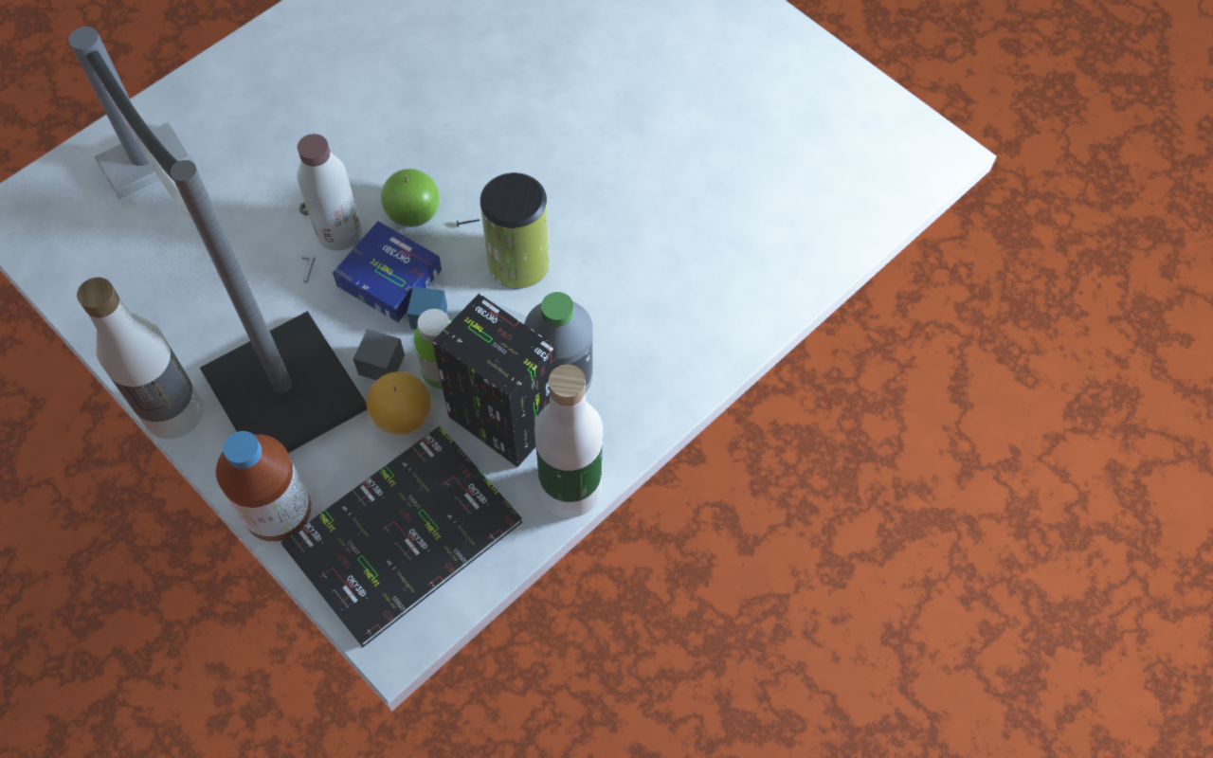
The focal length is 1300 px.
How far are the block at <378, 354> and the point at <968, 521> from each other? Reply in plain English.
Measured in 3D, the distance from the block at <378, 354> to the point at <968, 521> is 3.7 feet.

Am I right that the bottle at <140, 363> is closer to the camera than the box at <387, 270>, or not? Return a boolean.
true

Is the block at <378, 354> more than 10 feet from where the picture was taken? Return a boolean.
false

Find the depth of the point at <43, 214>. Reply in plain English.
In camera coordinates, the point at <43, 214> has a depth of 4.6 feet.

